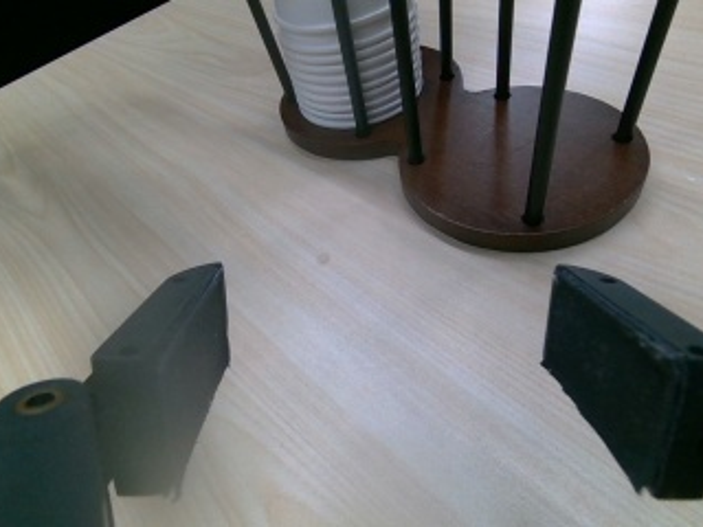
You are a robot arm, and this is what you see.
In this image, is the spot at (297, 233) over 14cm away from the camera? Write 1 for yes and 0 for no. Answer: 1
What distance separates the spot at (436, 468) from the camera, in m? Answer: 0.147m from the camera.
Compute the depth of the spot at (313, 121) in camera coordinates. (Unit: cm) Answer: About 26.1cm.
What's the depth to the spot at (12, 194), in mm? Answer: About 303mm.
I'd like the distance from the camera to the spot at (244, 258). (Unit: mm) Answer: That's 223mm.
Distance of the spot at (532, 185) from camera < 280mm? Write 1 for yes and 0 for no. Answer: 1
